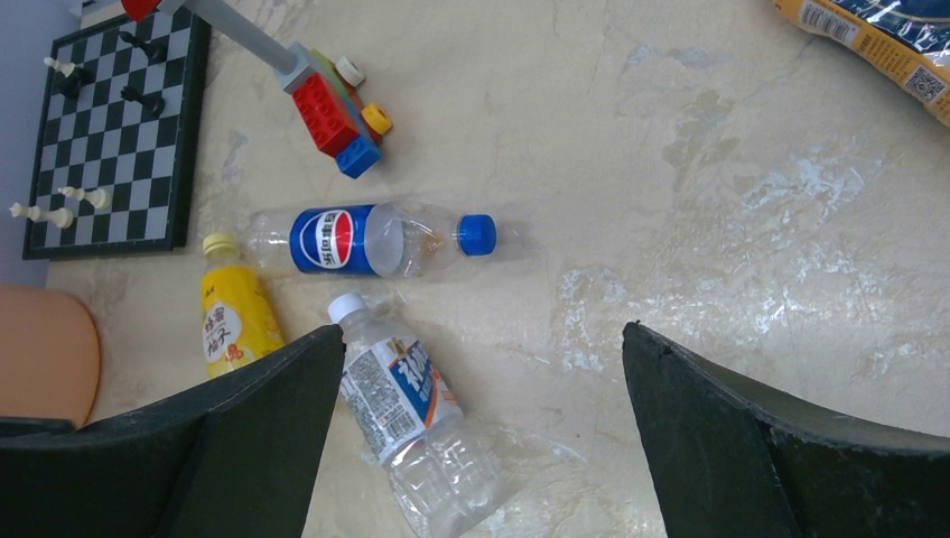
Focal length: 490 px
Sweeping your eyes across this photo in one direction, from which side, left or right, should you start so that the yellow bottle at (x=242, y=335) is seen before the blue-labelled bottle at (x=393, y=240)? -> left
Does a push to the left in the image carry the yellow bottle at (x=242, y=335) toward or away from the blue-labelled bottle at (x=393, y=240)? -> away from
